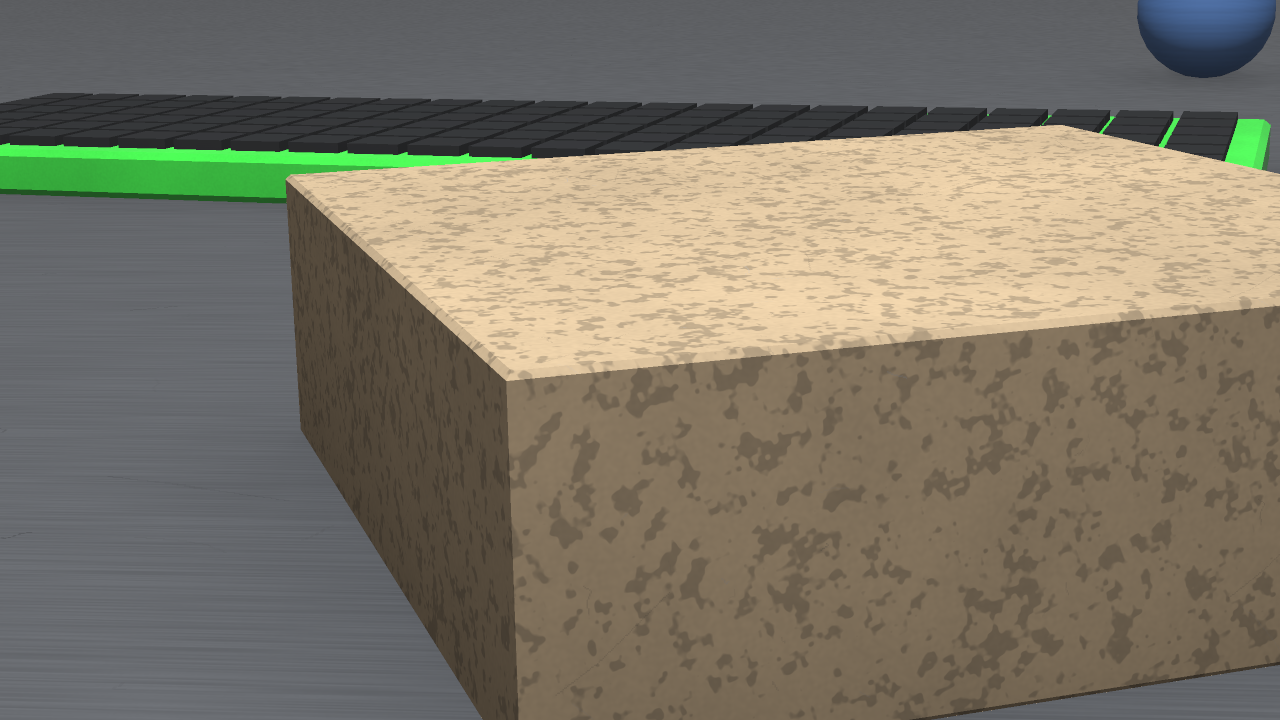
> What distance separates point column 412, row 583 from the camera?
About 267 mm.
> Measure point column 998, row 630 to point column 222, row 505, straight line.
About 134 mm.
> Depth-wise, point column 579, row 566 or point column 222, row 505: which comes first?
Point column 579, row 566.
